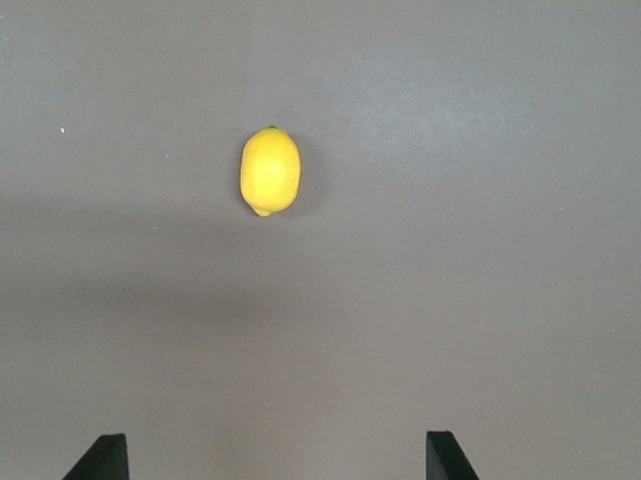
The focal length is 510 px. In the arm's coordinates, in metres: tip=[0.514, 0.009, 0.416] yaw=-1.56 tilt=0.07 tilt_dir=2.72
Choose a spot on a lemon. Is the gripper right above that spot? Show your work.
Lemon: pixel (271, 164)
Where the gripper would land: (308, 244)
Gap right in the picture ≈ -0.033 m
Gap up in the picture ≈ 0.089 m
Picture right, in the arm's axes = (cos(yaw), sin(yaw)) = (cos(-1.56), sin(-1.56)) = (0.011, -1.000)
Picture up, in the arm's axes = (-sin(yaw), cos(yaw)) = (1.000, 0.011)
Move = gap right * picture right + gap up * picture up = -0.033 * (0.011, -1.000) + 0.089 * (1.000, 0.011) = (0.089, 0.034) m
Goal = tip + move = (0.514, 0.009) + (0.089, 0.034) = (0.603, 0.043) m
Distance to move = sqrt(0.089^2 + 0.034^2) = 0.095 m
Lined up (within 0.02 m)? 0.095 >= 0.02, so no
